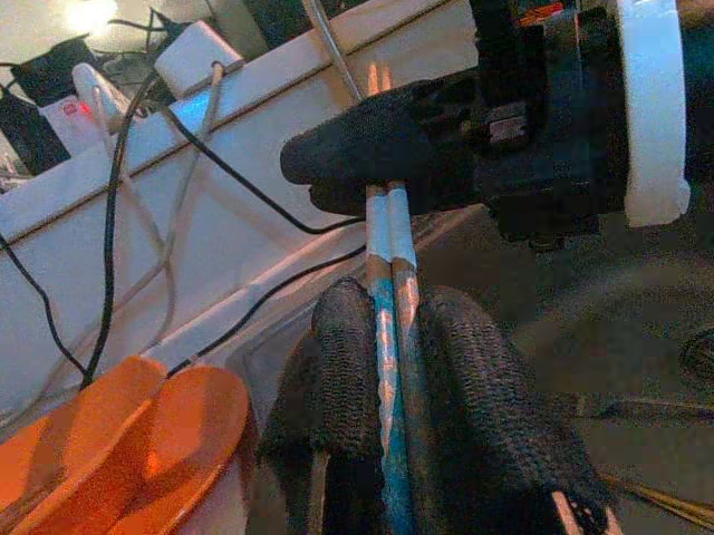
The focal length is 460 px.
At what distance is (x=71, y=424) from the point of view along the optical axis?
37.7 centimetres

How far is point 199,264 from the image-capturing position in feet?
1.618

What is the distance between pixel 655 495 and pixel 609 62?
1.186 feet

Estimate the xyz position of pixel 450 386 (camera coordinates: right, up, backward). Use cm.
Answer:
(1.3, -1.7, -6.7)

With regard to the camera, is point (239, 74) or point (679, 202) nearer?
point (679, 202)

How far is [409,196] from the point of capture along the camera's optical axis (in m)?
0.151

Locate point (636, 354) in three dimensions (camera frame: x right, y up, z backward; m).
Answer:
(0.278, -0.088, -0.454)

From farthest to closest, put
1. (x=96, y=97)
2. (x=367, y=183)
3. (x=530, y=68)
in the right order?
1. (x=96, y=97)
2. (x=367, y=183)
3. (x=530, y=68)

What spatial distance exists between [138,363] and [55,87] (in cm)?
31.8

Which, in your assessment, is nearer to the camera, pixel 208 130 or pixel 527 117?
pixel 527 117

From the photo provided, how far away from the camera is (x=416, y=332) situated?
0.283ft

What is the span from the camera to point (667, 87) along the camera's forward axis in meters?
0.093

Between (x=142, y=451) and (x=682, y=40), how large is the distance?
1.182ft

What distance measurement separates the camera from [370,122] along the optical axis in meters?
0.145

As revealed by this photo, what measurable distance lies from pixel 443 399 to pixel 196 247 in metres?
0.461

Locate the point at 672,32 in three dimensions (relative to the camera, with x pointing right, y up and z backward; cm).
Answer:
(6.3, 4.8, -9.2)

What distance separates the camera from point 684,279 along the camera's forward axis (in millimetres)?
489

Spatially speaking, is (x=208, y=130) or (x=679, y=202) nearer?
(x=679, y=202)

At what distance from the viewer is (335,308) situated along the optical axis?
0.281ft

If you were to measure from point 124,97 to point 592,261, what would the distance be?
552 mm

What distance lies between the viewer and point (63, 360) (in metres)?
0.448

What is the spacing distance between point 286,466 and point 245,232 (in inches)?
18.39

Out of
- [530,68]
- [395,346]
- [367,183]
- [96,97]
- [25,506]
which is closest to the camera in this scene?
[395,346]
